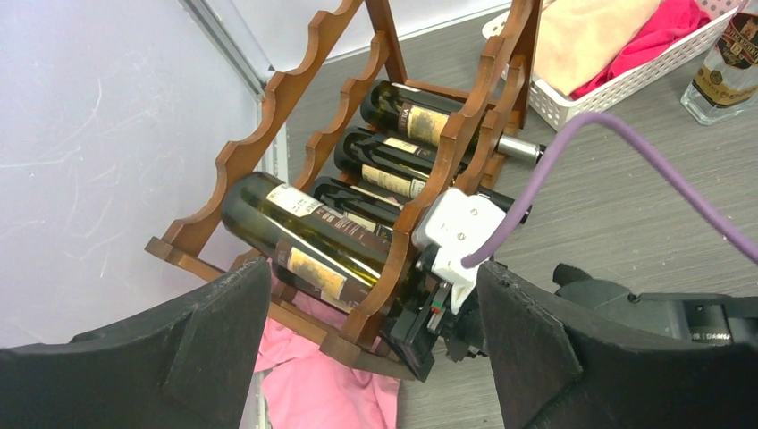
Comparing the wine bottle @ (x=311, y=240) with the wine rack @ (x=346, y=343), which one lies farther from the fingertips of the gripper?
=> the wine bottle
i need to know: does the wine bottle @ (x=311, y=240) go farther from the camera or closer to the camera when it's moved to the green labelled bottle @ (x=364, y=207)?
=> farther
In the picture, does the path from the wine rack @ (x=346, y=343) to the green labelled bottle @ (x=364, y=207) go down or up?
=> up
